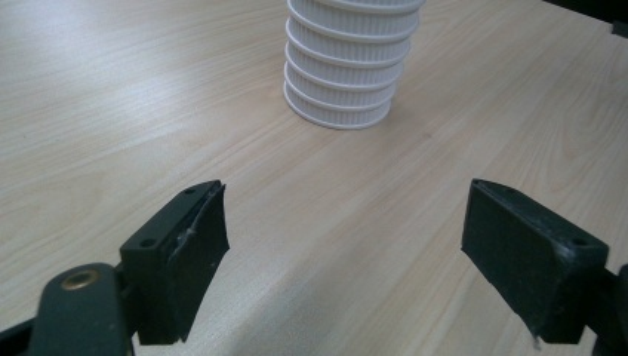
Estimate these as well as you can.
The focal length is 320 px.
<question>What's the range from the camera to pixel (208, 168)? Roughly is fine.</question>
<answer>18 centimeters</answer>
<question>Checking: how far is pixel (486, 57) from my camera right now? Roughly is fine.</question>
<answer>31 centimeters</answer>
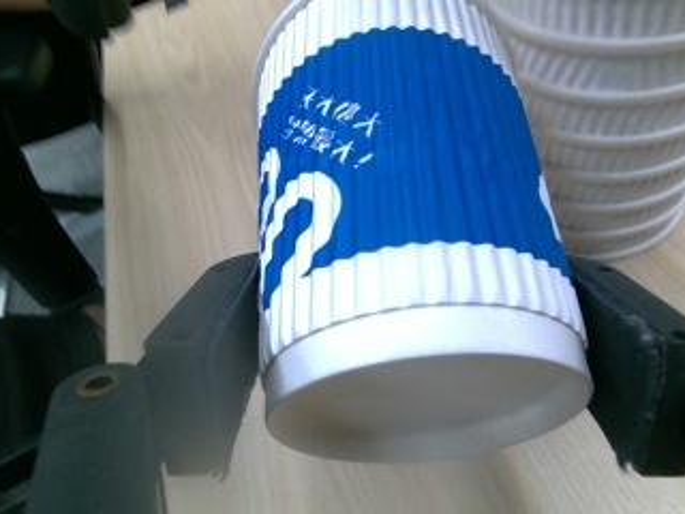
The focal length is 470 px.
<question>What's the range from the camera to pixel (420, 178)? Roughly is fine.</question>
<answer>7 centimeters</answer>
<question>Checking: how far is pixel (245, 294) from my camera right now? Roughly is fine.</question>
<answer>8 centimeters</answer>
